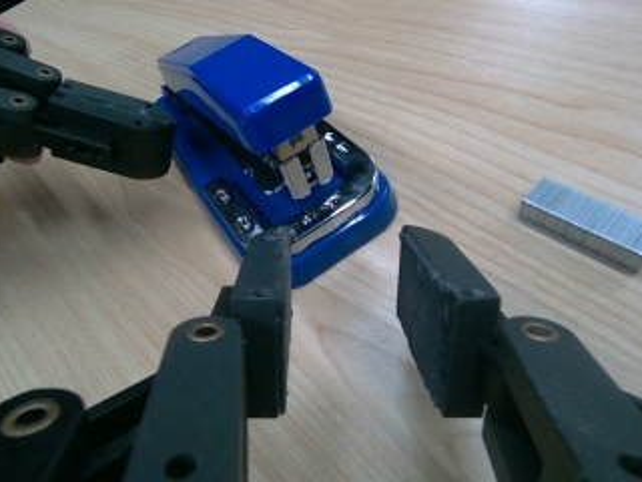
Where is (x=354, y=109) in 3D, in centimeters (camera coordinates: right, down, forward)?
(1.5, -5.8, 19.3)

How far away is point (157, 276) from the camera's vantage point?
160 millimetres

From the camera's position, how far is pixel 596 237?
125mm

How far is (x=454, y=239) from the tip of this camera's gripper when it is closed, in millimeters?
47

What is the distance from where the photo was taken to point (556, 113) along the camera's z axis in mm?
166

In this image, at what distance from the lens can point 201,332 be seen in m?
0.070

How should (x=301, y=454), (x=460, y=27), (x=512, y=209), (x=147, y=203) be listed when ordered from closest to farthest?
(x=301, y=454) < (x=512, y=209) < (x=147, y=203) < (x=460, y=27)

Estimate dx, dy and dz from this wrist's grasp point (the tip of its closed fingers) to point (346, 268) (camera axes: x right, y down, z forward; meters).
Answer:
(0.002, 0.002, 0.031)

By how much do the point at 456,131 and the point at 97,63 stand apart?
23.9 centimetres

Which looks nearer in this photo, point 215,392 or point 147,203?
point 215,392

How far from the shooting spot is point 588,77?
174 millimetres

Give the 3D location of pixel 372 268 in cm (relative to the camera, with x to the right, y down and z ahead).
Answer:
(1.6, 0.9, 14.2)

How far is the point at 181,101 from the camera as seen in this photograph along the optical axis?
18.6 cm

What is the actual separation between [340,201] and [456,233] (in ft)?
0.130

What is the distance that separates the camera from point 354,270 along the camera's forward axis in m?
0.143

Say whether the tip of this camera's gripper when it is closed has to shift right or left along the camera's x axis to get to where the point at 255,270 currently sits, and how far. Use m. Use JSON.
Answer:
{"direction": "left", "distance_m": 0.019}

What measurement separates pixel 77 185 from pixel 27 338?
0.079 meters

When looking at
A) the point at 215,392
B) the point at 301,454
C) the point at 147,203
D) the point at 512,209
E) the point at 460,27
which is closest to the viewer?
the point at 215,392

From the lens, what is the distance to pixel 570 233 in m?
0.131

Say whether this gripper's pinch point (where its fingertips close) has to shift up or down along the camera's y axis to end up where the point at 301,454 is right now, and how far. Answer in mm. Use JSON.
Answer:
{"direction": "down", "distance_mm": 49}

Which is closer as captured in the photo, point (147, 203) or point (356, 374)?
point (356, 374)

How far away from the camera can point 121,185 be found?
19.7cm

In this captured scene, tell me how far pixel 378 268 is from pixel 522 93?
9.9 cm

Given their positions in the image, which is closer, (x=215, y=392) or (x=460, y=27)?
(x=215, y=392)

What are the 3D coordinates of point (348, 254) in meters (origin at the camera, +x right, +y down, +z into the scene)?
(0.009, 0.004, 0.146)

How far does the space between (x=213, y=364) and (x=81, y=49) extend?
12.71 inches

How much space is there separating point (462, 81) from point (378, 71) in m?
0.040
